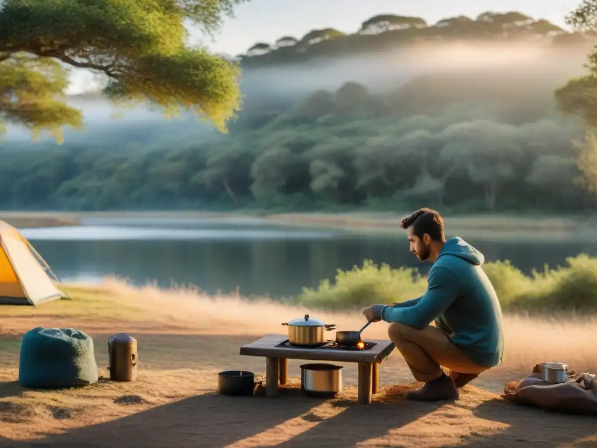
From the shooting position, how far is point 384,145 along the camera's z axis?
6669 centimetres

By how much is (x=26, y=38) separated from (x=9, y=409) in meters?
6.76

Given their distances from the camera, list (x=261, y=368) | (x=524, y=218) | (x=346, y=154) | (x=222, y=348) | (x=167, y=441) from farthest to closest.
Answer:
(x=346, y=154), (x=524, y=218), (x=222, y=348), (x=261, y=368), (x=167, y=441)

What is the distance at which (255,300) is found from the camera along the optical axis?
52.4ft

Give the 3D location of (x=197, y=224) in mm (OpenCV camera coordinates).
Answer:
(-9309, 80, 66625)

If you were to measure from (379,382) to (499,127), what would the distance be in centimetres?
5852

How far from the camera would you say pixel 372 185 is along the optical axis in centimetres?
6375

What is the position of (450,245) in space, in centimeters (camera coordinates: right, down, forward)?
(99, 14, 471)

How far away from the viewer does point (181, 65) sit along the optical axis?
36.7ft

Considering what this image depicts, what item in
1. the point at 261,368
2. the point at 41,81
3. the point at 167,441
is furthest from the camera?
the point at 41,81

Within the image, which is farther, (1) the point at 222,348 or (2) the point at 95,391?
(1) the point at 222,348

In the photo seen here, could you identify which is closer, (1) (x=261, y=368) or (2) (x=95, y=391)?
(2) (x=95, y=391)

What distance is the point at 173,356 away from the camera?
288 inches

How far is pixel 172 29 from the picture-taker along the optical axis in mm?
11008

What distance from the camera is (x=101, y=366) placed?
21.3 ft

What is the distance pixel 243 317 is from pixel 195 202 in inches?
2613

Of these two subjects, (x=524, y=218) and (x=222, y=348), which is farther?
(x=524, y=218)

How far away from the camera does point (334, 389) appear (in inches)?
199

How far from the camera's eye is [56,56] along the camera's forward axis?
10.5 meters

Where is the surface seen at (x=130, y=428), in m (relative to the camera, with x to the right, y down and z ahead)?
(-0.99, 1.20, 4.26)

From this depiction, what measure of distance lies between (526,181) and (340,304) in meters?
46.7

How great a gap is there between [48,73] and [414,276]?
642 inches

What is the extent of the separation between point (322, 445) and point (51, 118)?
13.4m
